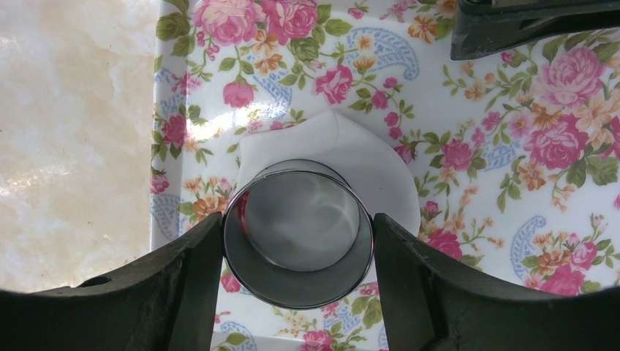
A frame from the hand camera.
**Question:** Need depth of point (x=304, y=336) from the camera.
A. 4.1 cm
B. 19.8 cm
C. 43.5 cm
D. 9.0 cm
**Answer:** B

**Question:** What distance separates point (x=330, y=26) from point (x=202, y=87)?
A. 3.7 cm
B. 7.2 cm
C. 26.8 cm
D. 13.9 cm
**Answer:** B

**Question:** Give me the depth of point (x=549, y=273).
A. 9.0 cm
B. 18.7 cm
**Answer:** B

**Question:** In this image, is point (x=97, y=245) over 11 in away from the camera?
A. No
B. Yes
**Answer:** A

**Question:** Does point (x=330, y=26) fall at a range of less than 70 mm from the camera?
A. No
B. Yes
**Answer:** A

